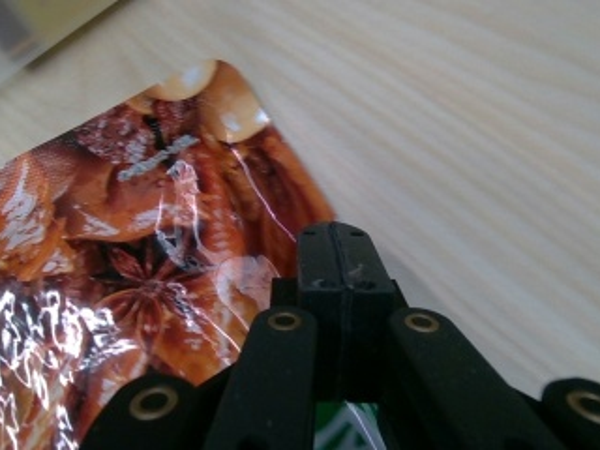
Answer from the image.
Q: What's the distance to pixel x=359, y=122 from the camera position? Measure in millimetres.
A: 140 millimetres.
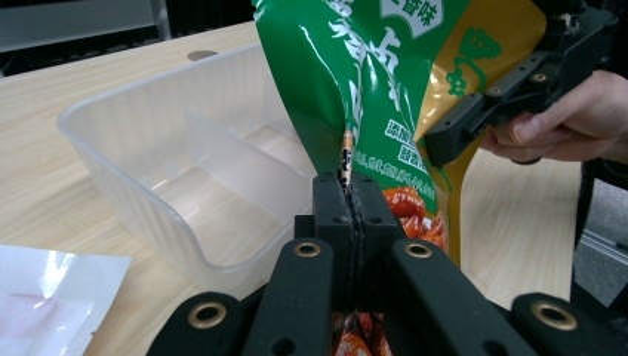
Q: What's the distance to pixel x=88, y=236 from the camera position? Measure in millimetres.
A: 234 millimetres.
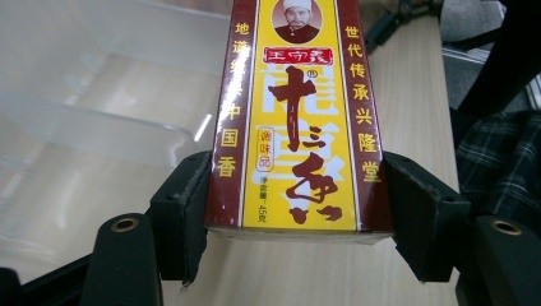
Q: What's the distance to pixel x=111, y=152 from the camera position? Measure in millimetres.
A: 198 millimetres.
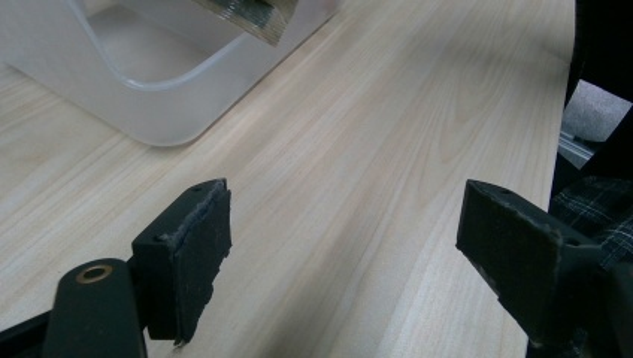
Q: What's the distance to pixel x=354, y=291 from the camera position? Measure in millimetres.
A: 149 millimetres.
